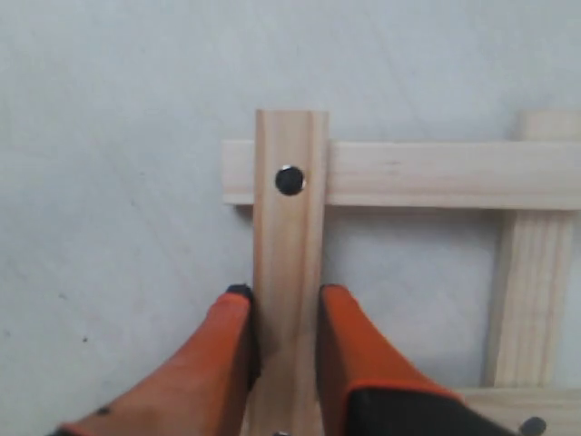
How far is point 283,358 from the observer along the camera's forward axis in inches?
3.90

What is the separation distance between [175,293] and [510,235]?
0.10 meters

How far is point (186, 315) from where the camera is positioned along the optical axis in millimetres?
133

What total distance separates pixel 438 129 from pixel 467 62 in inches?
0.88

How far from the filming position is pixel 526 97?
0.461 feet

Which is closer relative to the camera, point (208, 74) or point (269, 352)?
point (269, 352)

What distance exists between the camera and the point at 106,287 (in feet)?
0.42

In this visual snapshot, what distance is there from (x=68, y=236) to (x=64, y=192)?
1.2 cm

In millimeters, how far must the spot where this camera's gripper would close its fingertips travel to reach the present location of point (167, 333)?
39

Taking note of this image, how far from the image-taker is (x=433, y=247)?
142 millimetres

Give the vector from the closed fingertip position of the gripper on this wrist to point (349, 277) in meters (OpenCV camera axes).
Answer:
(0.019, -0.008, 0.019)

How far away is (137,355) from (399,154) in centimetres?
9.4

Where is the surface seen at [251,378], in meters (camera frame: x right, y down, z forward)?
(-0.006, 0.029, 0.074)

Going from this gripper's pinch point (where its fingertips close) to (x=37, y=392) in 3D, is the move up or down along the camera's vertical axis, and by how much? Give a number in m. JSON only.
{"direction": "down", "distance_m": 0.023}

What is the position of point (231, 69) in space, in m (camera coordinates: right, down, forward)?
(-0.016, -0.036, 0.126)

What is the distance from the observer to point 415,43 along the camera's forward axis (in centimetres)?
13.3

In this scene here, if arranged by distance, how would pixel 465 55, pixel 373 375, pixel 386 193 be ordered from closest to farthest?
pixel 373 375 → pixel 386 193 → pixel 465 55

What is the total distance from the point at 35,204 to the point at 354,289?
0.311 feet

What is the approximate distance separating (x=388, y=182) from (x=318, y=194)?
2.0 centimetres

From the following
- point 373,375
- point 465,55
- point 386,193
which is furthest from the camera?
point 465,55

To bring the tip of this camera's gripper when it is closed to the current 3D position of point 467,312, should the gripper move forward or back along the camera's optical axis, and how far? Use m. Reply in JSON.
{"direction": "forward", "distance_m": 0.027}

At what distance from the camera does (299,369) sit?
3.25 inches

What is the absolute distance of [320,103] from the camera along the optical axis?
0.427 ft

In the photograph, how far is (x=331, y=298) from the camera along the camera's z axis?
106 millimetres

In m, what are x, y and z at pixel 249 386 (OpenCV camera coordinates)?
(-0.006, 0.030, 0.071)

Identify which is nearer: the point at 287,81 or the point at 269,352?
the point at 269,352
